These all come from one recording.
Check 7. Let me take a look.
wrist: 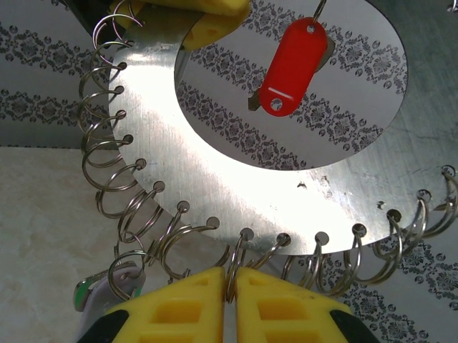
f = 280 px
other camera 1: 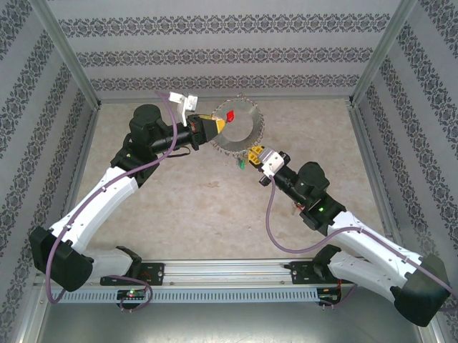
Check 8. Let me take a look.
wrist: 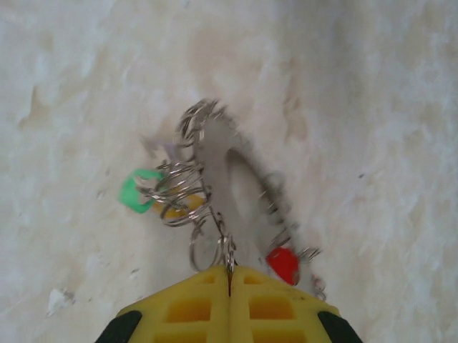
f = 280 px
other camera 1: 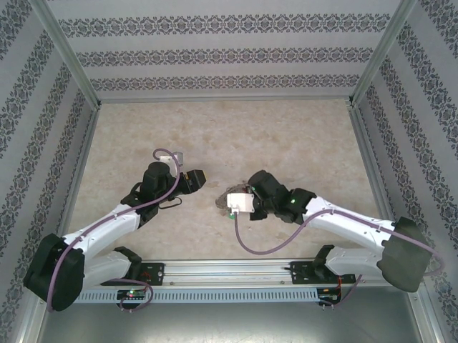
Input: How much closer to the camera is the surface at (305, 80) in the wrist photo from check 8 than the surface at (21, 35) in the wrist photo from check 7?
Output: 30.6 centimetres.
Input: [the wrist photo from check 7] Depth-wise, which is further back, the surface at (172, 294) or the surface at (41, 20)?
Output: The surface at (41, 20).
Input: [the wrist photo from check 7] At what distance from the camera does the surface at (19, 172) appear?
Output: 54.8 centimetres.
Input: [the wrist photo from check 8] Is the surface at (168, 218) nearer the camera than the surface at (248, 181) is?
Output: Yes.
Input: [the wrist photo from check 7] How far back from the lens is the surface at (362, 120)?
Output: 55.4 centimetres.
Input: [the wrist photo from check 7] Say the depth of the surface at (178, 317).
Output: 7.2 centimetres.
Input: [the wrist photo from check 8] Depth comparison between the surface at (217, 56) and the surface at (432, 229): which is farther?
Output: The surface at (432, 229).
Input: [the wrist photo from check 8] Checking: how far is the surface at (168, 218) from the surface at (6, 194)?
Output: 9.2 centimetres.
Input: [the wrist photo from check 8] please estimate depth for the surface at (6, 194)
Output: 15.3 centimetres.
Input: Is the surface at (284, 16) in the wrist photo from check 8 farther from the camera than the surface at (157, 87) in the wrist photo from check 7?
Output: Yes.
